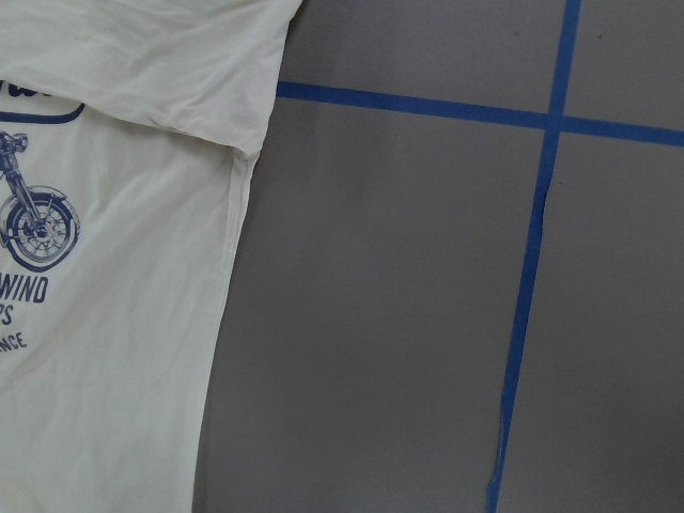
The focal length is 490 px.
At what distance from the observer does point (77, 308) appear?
0.322 m

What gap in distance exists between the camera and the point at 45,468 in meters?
0.336

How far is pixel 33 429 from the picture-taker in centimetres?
33.2

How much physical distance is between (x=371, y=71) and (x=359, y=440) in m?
0.249

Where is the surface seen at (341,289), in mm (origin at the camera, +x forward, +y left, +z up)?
(332, 1, -23)

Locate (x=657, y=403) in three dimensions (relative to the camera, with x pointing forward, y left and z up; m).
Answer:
(0.348, -0.222, -0.105)

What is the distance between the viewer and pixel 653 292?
0.339m

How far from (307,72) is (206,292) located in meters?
0.157

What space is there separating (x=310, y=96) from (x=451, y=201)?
0.114m

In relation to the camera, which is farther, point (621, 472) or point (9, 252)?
point (621, 472)

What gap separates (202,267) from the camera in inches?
12.78

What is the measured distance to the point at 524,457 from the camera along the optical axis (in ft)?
1.147

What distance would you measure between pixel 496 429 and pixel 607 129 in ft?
0.710

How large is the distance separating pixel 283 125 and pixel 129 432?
0.231 meters

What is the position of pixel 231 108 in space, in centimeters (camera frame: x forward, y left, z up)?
(29.5, 6.7, 8.7)

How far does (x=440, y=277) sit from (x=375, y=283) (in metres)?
0.044

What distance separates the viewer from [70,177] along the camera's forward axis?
315 millimetres

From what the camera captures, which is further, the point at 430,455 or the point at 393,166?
the point at 430,455

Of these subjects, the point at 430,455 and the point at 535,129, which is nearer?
the point at 535,129

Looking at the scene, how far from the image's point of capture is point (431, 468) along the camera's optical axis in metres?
0.349

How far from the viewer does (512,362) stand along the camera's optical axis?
13.44 inches
